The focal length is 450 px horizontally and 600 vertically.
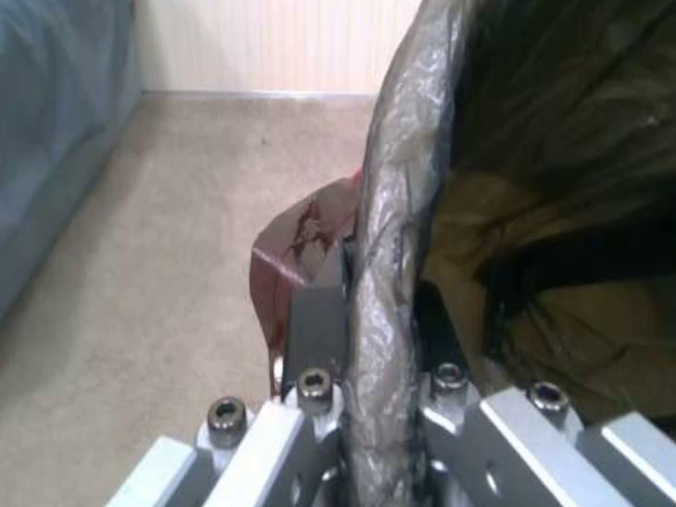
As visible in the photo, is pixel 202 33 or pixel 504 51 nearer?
pixel 504 51

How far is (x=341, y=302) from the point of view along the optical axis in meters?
0.127

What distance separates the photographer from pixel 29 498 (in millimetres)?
454

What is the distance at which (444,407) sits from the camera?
0.331ft

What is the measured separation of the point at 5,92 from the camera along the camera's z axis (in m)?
0.515

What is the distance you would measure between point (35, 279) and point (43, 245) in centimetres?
4.5

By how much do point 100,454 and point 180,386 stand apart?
4.09 inches

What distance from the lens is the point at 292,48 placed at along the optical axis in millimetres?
1057

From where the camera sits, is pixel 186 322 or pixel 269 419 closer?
pixel 269 419

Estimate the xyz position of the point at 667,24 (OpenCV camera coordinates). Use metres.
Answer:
(0.108, -0.056, 0.154)

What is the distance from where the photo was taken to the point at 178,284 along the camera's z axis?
2.195 feet

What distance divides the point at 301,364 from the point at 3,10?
0.621 metres

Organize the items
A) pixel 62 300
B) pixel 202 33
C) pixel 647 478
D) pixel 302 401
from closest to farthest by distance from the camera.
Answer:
pixel 647 478 < pixel 302 401 < pixel 62 300 < pixel 202 33

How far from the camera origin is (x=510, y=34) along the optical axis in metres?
0.135

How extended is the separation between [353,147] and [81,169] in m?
0.519

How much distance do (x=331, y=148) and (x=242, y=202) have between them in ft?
0.770

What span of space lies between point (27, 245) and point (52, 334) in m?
0.122

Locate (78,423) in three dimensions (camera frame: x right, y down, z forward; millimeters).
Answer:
(-304, 149, 513)

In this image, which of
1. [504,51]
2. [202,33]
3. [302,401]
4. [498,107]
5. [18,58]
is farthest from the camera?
[202,33]

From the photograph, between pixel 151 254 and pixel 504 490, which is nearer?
pixel 504 490

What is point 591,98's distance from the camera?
0.173 meters

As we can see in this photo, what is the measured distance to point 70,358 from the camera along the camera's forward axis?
572 mm

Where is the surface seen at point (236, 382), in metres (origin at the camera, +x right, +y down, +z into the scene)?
(-0.127, 0.122, 0.564)
